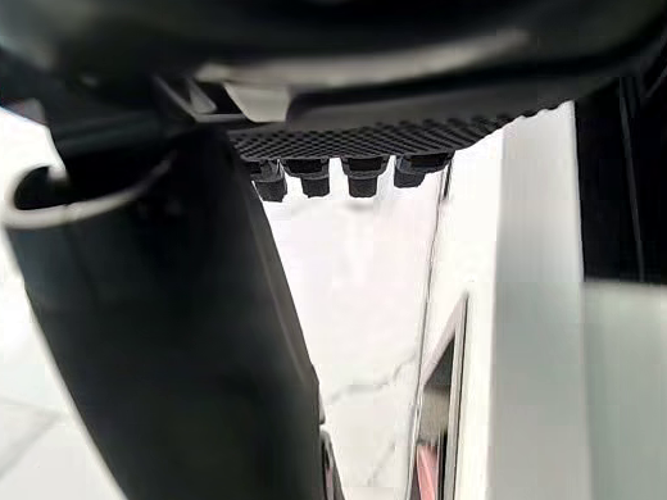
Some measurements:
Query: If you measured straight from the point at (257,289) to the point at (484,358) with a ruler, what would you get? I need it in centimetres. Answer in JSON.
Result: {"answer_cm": 15.5}
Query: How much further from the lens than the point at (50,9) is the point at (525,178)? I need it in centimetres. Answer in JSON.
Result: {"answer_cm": 17.6}
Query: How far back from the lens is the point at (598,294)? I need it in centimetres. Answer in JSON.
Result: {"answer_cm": 21.3}
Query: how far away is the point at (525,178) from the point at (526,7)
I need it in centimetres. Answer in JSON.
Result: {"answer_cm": 19.6}
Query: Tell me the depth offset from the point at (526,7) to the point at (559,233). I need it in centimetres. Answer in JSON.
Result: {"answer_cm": 15.7}
